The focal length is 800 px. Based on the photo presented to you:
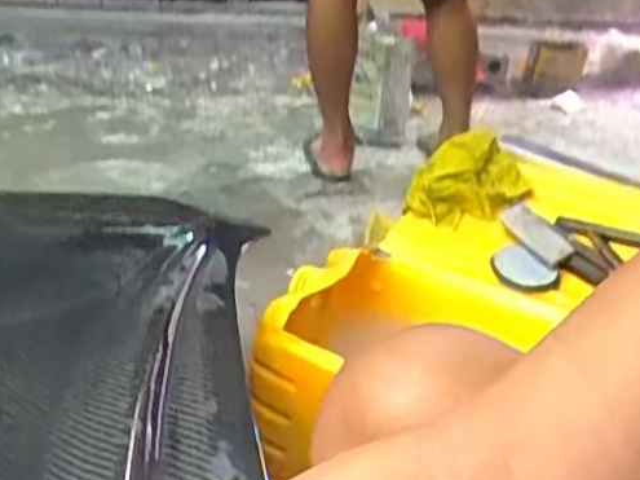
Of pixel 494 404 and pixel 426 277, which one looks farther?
pixel 426 277

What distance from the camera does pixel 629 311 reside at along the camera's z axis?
26.1 cm

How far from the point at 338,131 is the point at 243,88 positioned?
2.940 ft

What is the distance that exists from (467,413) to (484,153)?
2.727 feet

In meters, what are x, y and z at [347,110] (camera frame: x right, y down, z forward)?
(0.068, -0.325, 2.022)

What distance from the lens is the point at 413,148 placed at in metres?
2.187

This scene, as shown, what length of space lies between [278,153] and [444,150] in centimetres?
101.6

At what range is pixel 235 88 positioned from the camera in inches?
109.04

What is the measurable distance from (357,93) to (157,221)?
46.34 inches

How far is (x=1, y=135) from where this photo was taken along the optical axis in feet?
6.081

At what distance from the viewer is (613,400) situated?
0.250 metres

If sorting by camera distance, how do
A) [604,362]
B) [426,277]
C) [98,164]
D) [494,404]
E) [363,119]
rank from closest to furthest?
[604,362] < [494,404] < [426,277] < [98,164] < [363,119]

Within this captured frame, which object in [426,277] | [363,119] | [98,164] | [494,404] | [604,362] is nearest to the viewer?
[604,362]

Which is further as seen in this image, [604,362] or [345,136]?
[345,136]

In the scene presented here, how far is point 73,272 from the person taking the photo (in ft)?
3.699

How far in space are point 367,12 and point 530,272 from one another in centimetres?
197.2

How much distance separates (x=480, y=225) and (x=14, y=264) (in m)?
0.623

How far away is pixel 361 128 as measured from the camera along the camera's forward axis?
6.920 ft

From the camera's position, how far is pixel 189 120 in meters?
2.316

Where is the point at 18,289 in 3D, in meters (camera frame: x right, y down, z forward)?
(-0.429, 0.070, 1.132)

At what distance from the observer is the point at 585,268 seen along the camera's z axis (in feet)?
3.158

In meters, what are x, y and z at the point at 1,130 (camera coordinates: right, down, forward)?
(-0.770, -0.266, 1.926)

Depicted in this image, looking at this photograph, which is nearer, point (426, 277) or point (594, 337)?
point (594, 337)
